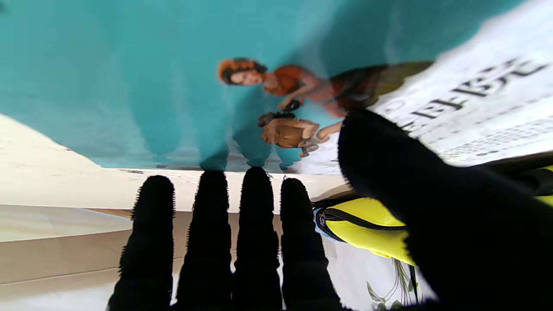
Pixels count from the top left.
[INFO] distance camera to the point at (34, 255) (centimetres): 37.0
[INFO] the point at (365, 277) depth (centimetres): 83.5
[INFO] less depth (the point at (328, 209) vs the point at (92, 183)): point at (92, 183)
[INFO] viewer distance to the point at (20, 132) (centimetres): 10.7
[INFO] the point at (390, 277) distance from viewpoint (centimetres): 89.4
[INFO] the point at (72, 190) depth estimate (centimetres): 22.8
